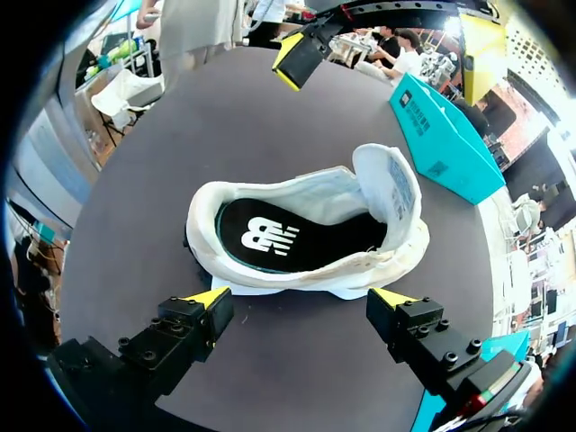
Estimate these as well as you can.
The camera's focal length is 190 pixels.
**Question:** how far away is point column 429, row 180 from the camera in this shot
A. 36.8 cm
B. 18.8 cm
**Answer:** A

**Question:** I want to know how far point column 384, row 125 is from the camera.
A. 41.5 cm
B. 70.0 cm
**Answer:** A

**Question:** For this image, is point column 353, row 119 less than 50 cm away from the camera?
A. No
B. Yes
**Answer:** B

**Question:** What depth does the camera see point column 170, row 203 at?
A. 21.0 cm
B. 44.5 cm
**Answer:** A

**Question:** What's the camera depth reading for point column 234, row 106?
A. 18.1 cm
B. 55.6 cm
C. 97.4 cm
D. 31.7 cm
**Answer:** D

